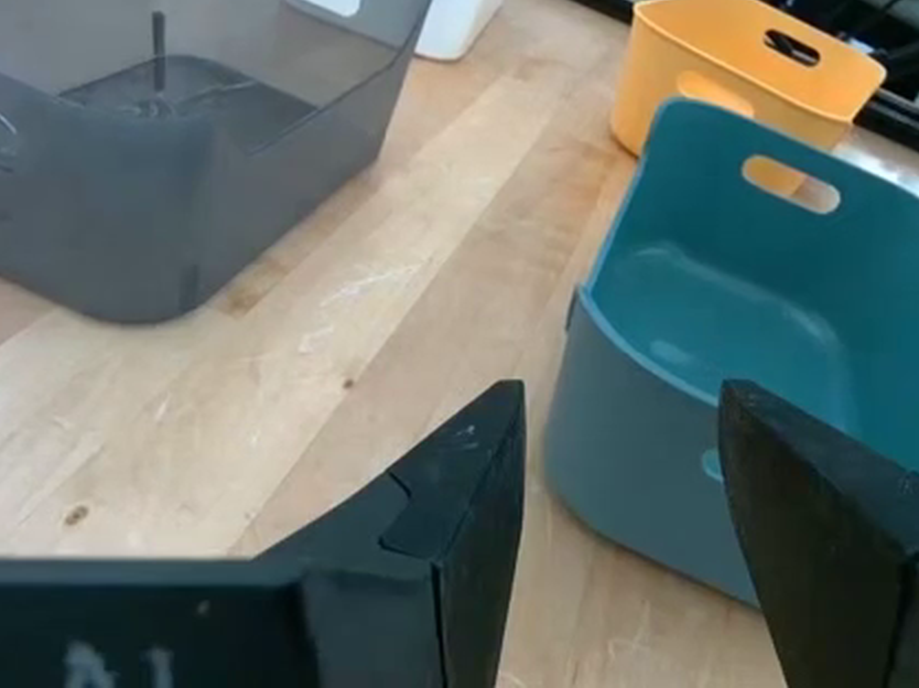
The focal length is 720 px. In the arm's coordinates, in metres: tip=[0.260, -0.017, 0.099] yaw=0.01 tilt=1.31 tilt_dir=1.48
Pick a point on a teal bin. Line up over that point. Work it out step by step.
Teal bin: pixel (834, 380)
Spot straight below the gripper: below the image
Error right in the image ≈ 0.161 m
Error up in the image ≈ 0.166 m
Image right, in the arm's axes = (cos(yaw), sin(yaw)) = (cos(0.01), sin(0.01)) = (1.000, 0.010)
Image up, in the arm's axes = (-sin(yaw), cos(yaw)) = (-0.010, 1.000)
Move = error right × image right + error up × image up = 0.161 × (1.000, 0.010) + 0.166 × (-0.010, 1.000) = (0.159, 0.168) m
Goal = tip + move = (0.260, -0.017) + (0.159, 0.168) = (0.419, 0.151) m
Distance to move = √(0.159² + 0.168²) = 0.231 m
Lined up before moving (within 0.02 m)? 0.231 ≥ 0.02, so no
